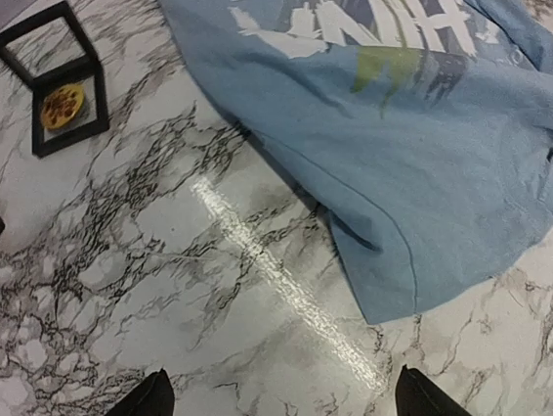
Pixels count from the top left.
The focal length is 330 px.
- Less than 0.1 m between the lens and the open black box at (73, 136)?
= no
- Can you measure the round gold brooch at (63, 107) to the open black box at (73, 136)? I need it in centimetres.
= 2.7
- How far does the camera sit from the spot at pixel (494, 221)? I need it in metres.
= 0.231
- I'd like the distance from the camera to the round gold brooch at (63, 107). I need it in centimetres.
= 21.6
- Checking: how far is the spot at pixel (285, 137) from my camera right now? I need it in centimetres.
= 22.2
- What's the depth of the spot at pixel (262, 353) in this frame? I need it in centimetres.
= 19.7
